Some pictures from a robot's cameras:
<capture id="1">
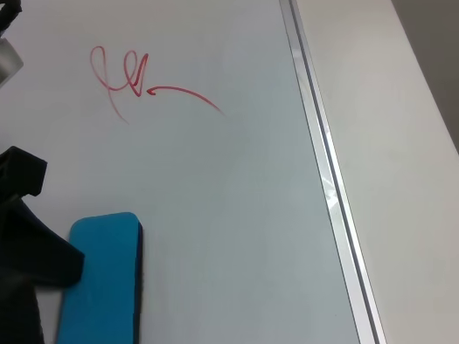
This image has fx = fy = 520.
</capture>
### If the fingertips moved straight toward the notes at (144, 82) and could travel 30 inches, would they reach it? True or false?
True

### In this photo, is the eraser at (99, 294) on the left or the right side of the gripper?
Left

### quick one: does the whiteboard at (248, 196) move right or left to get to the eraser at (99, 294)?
Left

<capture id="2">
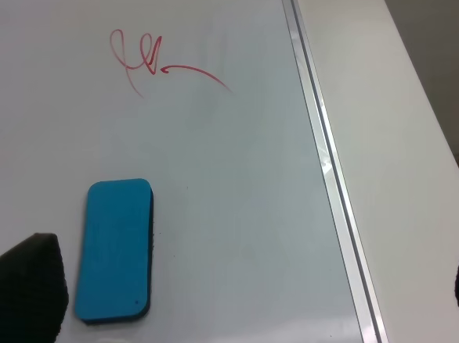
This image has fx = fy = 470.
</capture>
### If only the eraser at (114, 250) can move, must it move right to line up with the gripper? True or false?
True

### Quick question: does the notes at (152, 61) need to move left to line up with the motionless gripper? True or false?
False

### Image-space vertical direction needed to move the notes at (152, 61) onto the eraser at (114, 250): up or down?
Down

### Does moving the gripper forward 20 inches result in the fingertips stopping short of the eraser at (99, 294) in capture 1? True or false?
False

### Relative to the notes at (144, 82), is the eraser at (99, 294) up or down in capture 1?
Down

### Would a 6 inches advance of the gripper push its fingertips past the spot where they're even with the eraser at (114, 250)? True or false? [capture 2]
False

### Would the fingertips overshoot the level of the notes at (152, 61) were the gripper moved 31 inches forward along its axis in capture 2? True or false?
True

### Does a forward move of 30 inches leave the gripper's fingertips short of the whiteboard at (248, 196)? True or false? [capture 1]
False

